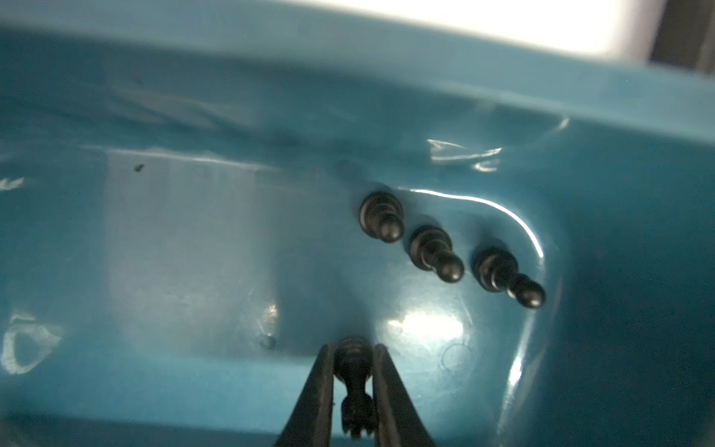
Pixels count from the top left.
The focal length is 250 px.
Estimate the distance that separates the spot at pixel (112, 291) and the blue tray seen at (194, 251). [cm]
3.5 cm
Tell me how far into the scene the blue tray seen at (194, 251) sits, measured from the camera. [cm]
9.2 cm
Is the camera more than 4 cm away from the spot at pixel (437, 397)? Return a boolean.
true
What's the as-the-crow-flies distance from the spot at pixel (286, 414) to the spot at pixel (84, 387) (cm)?
8.2 cm
Distance of the spot at pixel (485, 386) from the lens (cm)?
10.5 cm
Estimate, in the real 3D scene, the distance from the spot at pixel (437, 397) to the spot at pixel (280, 214). [cm]
9.6 cm
